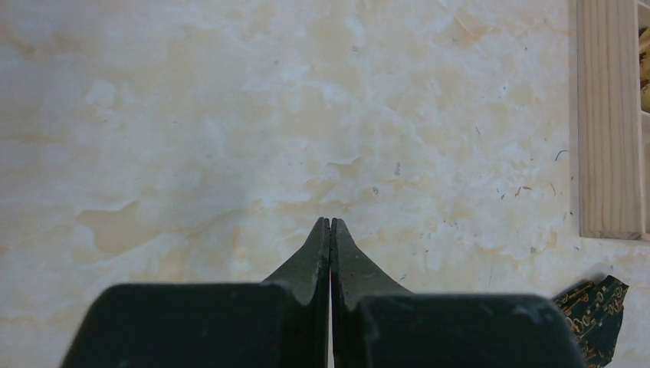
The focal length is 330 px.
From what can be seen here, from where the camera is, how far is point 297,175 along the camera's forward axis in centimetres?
22.7

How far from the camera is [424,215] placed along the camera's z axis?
0.259 meters

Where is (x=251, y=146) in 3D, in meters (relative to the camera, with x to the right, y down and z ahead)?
(-0.052, -0.025, 0.218)

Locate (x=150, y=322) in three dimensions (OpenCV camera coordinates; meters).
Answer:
(-0.017, 0.013, 0.031)

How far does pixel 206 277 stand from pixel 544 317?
0.199m

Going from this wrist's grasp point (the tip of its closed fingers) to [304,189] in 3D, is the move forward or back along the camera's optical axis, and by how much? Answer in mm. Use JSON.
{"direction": "forward", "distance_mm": 78}

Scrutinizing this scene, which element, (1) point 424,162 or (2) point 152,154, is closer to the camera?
(2) point 152,154

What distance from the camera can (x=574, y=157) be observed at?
1.078ft

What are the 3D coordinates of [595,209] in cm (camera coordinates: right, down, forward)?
(25.0, 2.4, 30.9)

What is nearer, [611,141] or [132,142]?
[132,142]

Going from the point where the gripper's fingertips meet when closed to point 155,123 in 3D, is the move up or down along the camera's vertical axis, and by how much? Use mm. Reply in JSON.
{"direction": "up", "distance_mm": 56}

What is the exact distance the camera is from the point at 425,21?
0.280 metres

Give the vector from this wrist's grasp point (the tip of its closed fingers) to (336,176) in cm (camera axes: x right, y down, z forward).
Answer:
(0.5, -2.5, 8.8)

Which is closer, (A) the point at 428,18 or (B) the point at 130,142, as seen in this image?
(B) the point at 130,142

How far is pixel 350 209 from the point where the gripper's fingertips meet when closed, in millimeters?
90

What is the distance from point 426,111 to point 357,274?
214 millimetres

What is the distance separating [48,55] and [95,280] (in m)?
0.129

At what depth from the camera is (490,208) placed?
0.930 ft

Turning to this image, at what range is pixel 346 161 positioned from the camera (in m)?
0.241

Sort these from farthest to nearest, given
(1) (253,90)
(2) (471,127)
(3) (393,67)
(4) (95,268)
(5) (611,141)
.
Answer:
(5) (611,141) > (2) (471,127) > (3) (393,67) > (1) (253,90) > (4) (95,268)

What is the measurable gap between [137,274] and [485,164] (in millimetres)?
273

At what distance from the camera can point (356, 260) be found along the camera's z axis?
0.319ft

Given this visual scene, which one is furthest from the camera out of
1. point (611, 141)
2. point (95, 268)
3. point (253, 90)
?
point (611, 141)

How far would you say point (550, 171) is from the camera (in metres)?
0.314

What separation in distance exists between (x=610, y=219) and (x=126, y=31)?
16.12 inches

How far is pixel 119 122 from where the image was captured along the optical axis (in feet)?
0.631

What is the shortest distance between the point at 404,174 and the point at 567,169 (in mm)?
189
